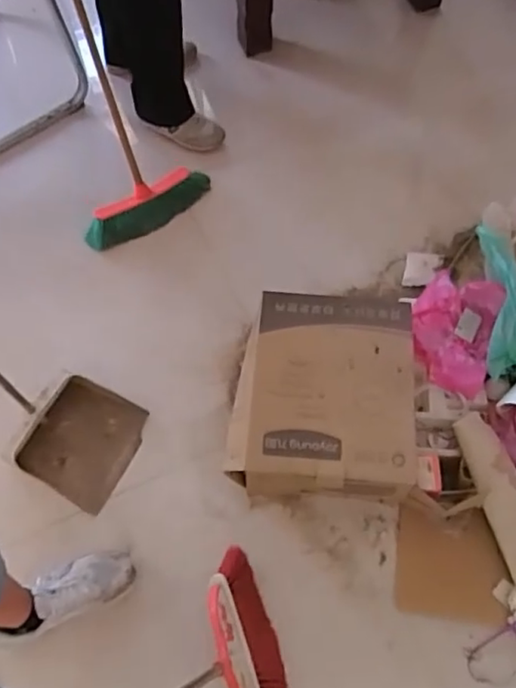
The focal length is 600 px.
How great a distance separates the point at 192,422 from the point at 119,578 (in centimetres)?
36.3

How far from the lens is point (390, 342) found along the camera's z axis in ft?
4.217

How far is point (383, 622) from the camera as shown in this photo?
124.5cm

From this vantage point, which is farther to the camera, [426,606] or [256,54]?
[256,54]

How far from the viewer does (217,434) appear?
136.5 cm

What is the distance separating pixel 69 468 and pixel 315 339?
0.606 metres

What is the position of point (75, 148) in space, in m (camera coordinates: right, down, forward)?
(-0.499, -0.533, 1.649)

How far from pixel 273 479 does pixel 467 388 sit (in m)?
0.481

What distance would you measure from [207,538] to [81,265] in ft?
2.593

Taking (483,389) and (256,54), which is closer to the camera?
(483,389)

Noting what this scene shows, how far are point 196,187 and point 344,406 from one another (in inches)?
30.79

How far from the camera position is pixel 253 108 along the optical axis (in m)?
1.921

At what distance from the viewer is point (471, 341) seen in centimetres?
140.5

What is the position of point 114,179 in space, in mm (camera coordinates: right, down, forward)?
(-383, -441, 1610)

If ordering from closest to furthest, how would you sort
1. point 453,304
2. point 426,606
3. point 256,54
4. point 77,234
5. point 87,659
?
point 87,659 → point 426,606 → point 453,304 → point 77,234 → point 256,54

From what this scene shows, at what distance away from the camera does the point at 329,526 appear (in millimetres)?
1314

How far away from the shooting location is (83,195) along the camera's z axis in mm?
1626

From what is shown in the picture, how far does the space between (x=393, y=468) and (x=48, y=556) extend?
727mm

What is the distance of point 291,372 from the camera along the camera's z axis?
4.184 ft

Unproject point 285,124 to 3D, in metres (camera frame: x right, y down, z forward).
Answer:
(0.088, -0.704, 1.912)

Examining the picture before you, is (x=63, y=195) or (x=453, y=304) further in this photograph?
(x=63, y=195)

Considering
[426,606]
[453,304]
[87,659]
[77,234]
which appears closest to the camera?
[87,659]

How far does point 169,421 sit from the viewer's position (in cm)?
137.4
